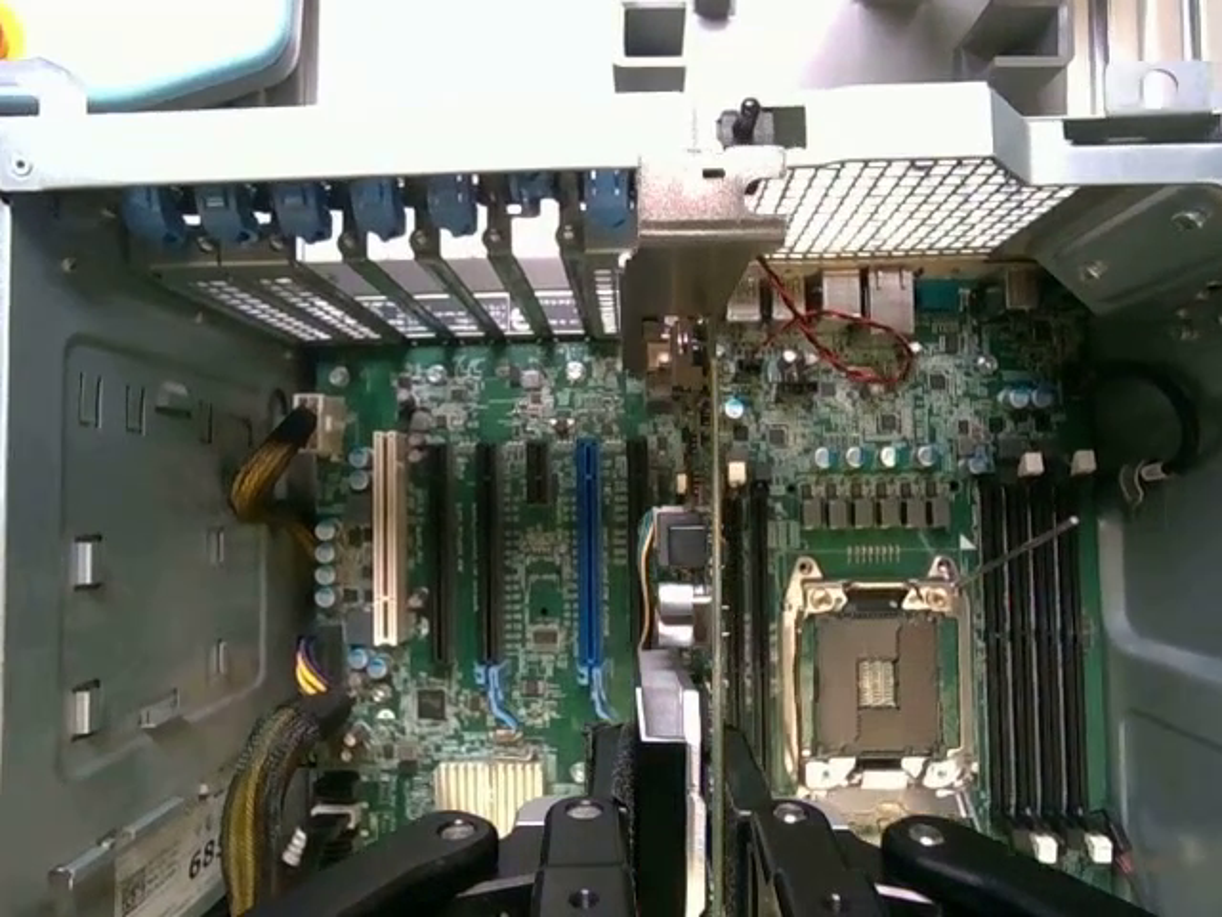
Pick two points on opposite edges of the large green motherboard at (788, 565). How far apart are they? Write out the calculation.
Actual span ≈ 31.9 cm
Edges: (317, 590), (1095, 550)
Span in the image = √((1095 - 317)² + (590 - 550)²) = 779 px
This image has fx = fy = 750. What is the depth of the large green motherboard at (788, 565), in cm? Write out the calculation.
Distance from the camera = focal length × actual span / span in the image = 750 × 31.9 / 779 = 30.7 cm
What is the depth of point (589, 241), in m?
0.206
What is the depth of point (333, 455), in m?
0.312
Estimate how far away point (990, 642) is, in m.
0.298
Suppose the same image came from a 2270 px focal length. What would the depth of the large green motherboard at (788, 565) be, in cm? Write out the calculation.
Distance from the camera = focal length × actual span / span in the image = 2270 × 31.9 / 779 = 93.0 cm
